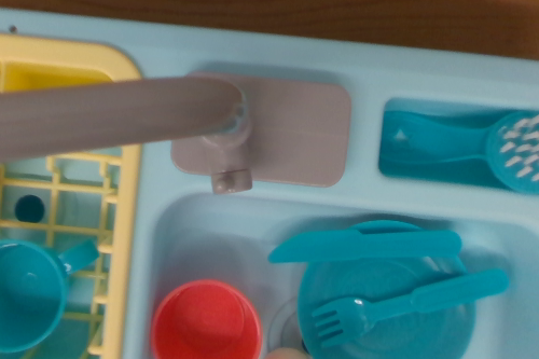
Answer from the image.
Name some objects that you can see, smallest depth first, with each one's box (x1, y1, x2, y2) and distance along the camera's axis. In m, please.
teal toy knife: [268, 229, 461, 263]; 0.372 m
teal toy fork: [312, 268, 509, 347]; 0.378 m

